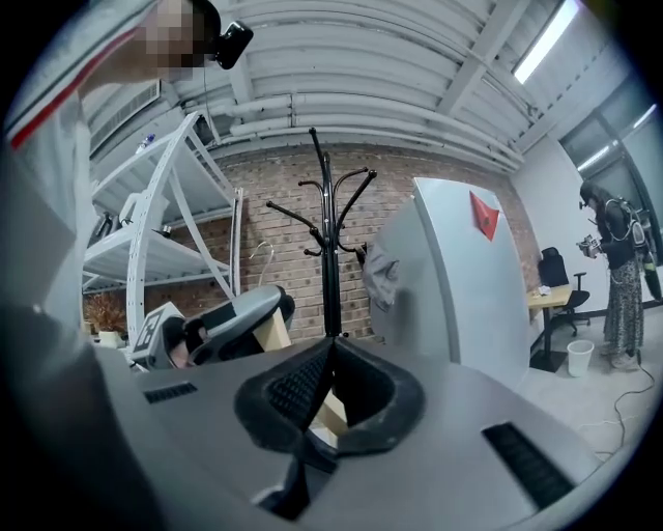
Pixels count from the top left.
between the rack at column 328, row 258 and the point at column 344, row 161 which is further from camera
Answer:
The point at column 344, row 161
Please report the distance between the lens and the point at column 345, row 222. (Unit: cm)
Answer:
105.5 centimeters
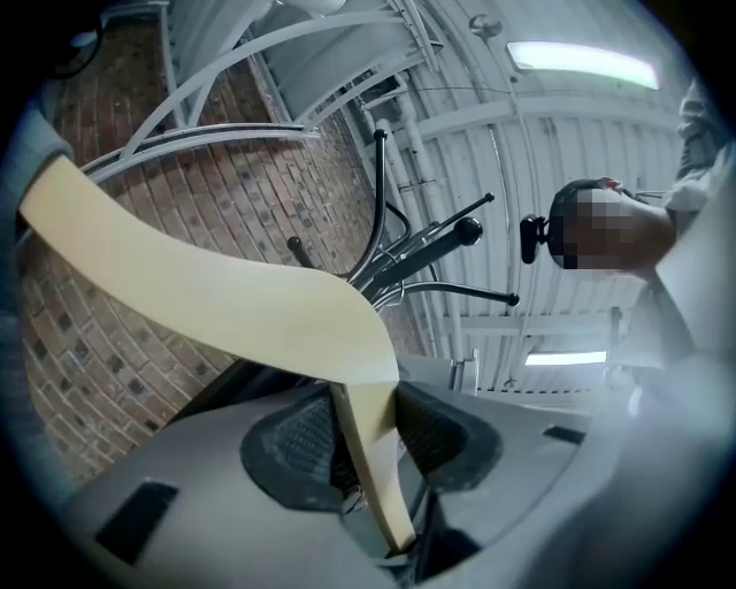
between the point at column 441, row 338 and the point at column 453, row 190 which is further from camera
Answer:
The point at column 441, row 338
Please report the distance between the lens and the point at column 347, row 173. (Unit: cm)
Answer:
96.6 centimeters
